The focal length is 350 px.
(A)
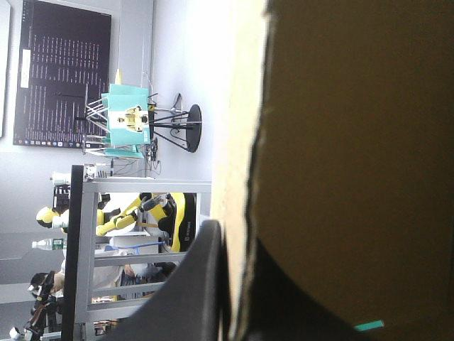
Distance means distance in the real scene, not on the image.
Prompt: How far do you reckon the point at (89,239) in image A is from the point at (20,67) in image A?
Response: 3.70 m

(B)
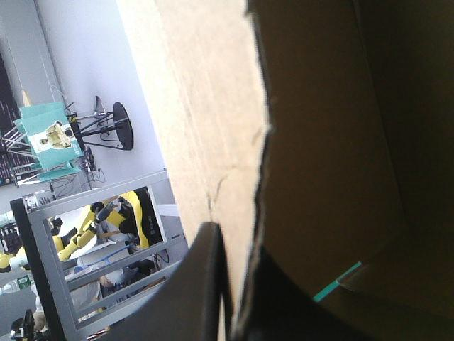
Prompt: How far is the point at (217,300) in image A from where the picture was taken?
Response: 0.08 m

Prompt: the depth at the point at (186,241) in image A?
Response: 3.18 m

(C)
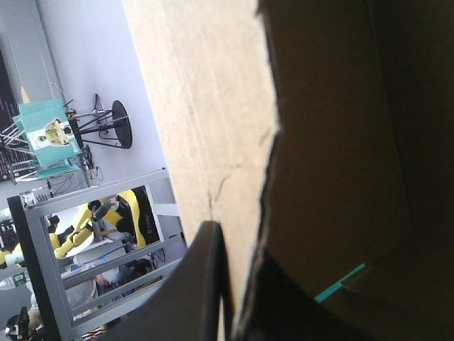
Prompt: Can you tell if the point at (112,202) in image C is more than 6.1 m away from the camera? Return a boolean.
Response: False

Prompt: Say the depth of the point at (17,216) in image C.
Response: 1.52 m

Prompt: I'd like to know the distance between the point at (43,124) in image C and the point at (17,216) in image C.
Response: 1.84 m

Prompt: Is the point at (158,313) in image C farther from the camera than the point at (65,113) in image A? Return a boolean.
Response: False

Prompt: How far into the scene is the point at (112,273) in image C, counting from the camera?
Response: 3.23 m

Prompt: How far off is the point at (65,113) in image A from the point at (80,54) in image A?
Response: 0.80 m

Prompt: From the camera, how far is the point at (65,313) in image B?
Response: 1.55 m

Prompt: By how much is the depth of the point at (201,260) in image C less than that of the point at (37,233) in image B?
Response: 1.47 m

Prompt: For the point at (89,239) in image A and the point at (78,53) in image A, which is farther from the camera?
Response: The point at (78,53) in image A

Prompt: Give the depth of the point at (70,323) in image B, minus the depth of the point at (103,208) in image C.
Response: -1.68 m

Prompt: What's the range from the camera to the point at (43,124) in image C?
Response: 3.13 m

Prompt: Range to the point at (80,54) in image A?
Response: 4.60 m

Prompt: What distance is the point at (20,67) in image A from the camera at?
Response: 4.40 m

